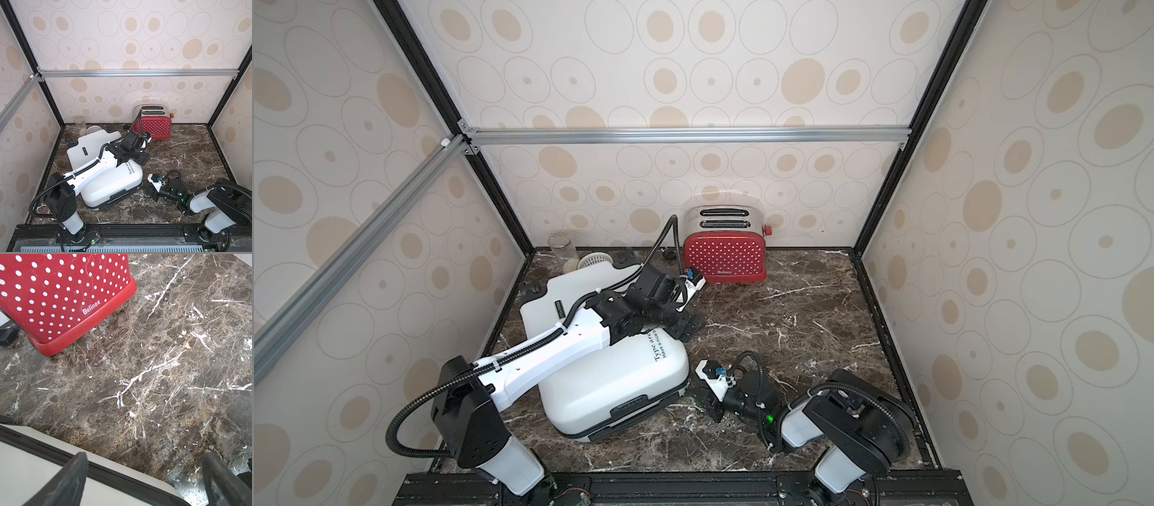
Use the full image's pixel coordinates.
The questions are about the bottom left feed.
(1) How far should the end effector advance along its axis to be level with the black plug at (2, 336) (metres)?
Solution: 0.261m
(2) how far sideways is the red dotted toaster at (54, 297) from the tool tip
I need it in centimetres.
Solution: 15.6cm left
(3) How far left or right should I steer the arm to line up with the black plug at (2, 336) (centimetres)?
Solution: 32.0cm left
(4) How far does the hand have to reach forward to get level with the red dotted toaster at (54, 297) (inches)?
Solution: 8.4in
